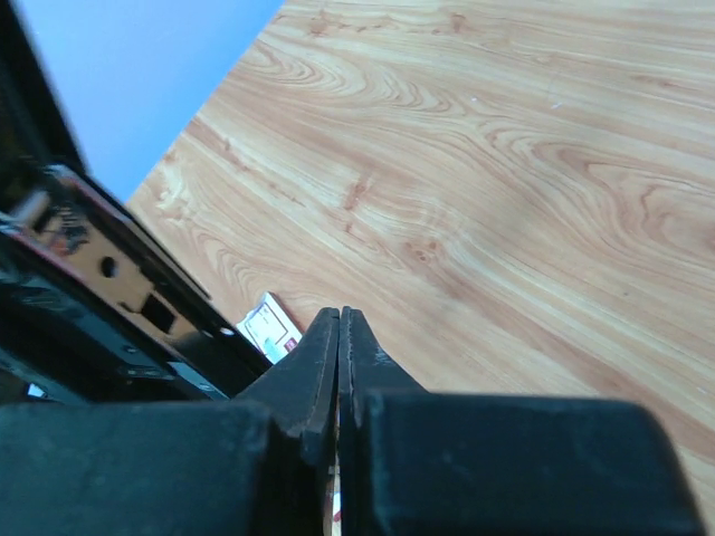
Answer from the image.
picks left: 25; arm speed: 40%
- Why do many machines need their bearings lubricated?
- Lubrication reduces friction and wear between the moving parts.
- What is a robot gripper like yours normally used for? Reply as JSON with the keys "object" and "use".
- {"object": "robot gripper", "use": "grasping and holding things"}
- Is the spot at (267, 326) out past 0.89 meters from the camera? Return a boolean.
- False
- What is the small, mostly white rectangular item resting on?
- It is resting on the surface with the wood-grain pattern.
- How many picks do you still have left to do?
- 25 picks
- is the spot at (563, 156) closer than 0.46 meters to the camera
Return a boolean.
- True
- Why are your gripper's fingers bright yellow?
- My gripper's fingers are not yellow; they are black or very dark.
